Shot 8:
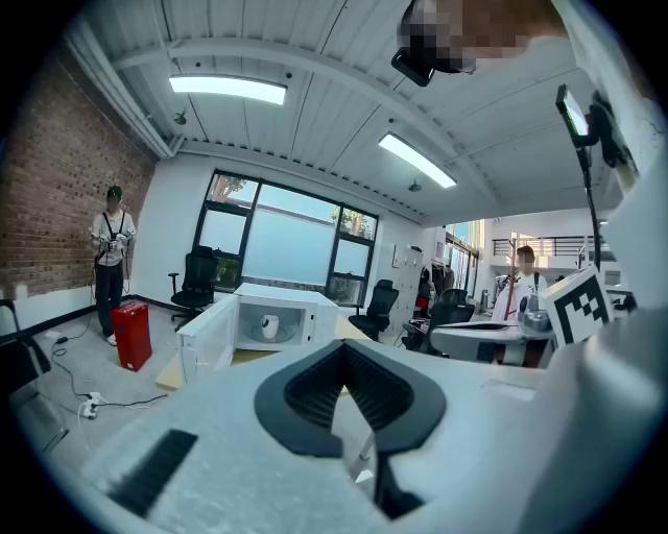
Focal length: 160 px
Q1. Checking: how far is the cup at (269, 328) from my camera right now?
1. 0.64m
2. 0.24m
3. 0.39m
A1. 1

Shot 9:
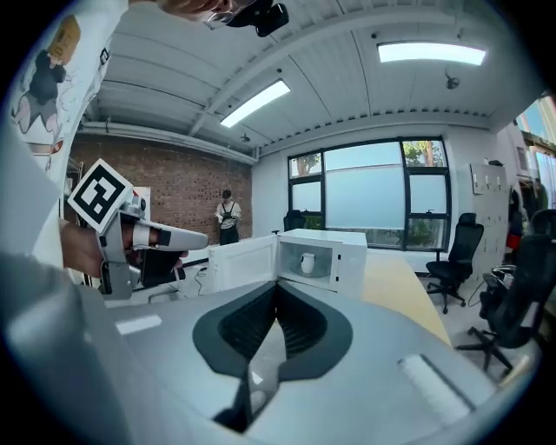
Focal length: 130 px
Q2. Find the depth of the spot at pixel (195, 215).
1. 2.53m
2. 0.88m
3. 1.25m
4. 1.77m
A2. 1

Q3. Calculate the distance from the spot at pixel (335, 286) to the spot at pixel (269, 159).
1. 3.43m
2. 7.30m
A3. 1

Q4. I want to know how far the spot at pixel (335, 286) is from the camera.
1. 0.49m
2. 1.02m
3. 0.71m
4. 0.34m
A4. 1

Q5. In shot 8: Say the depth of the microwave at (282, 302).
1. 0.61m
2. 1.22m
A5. 1

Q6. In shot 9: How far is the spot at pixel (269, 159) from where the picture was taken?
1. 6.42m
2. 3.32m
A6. 2

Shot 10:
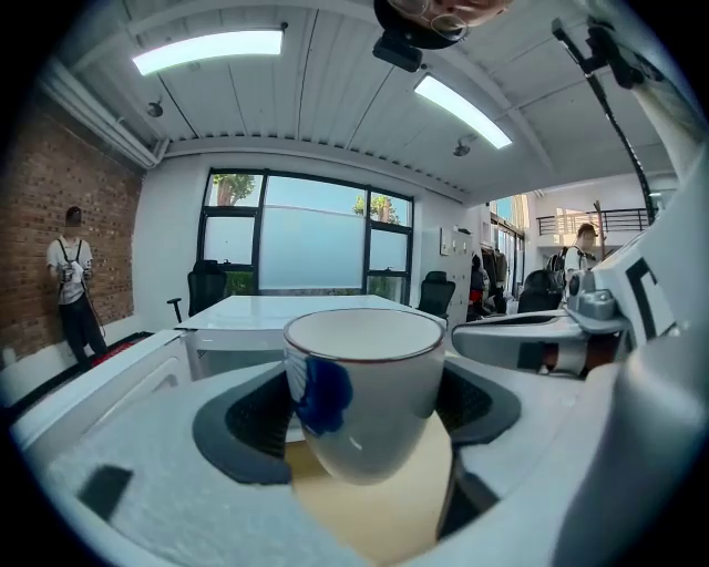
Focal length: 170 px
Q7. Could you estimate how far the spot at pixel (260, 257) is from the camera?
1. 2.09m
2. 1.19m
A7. 1

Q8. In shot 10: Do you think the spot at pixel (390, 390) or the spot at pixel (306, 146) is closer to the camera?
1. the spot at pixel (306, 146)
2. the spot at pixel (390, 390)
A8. 2

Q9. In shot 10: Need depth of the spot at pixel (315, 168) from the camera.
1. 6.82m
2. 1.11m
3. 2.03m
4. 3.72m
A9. 3

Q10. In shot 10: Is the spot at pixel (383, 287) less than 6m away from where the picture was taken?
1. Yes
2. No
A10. 1

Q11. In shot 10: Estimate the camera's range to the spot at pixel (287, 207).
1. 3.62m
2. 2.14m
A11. 2

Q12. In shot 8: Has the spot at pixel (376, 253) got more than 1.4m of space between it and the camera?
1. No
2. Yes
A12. 2

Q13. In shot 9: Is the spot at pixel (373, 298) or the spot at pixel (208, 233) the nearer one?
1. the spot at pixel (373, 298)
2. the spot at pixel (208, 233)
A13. 1

